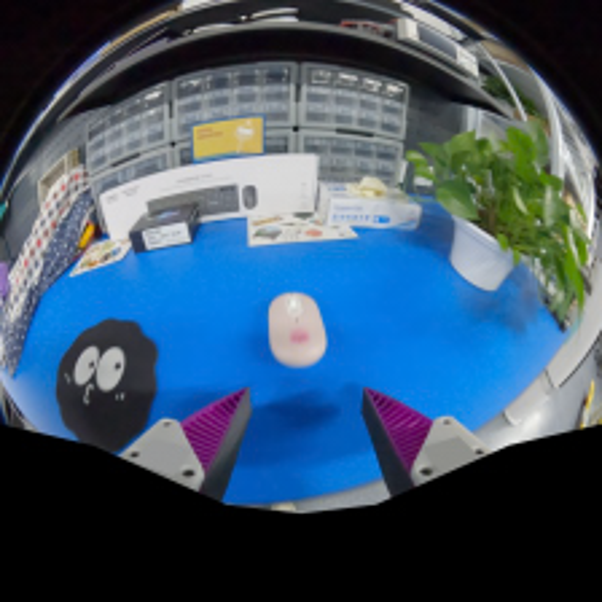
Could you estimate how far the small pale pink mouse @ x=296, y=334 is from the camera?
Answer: Depth: 227 millimetres.
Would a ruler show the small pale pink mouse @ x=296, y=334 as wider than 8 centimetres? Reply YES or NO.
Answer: NO
